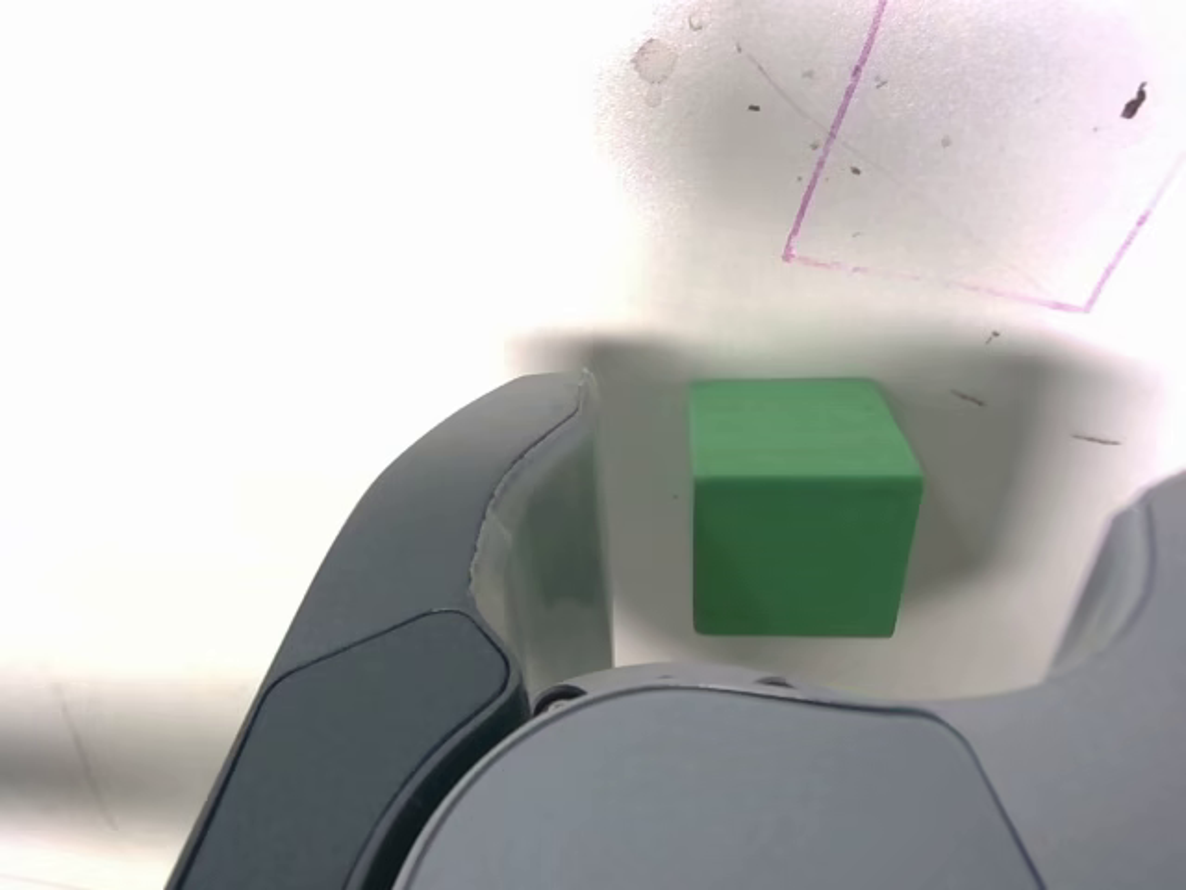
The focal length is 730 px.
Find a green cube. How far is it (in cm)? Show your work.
Pixel: (805, 468)
Edges: (693, 508), (918, 508)
Size in pixels = 918 - 693 = 225 px
Real size ≈ 3.8 cm
Depth = focal length * real size / size in pixels = 730 * 3.8 / 225 = 12.3 cm
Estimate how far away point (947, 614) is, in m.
0.190
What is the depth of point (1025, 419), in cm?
15.9
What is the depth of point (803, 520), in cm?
12.5
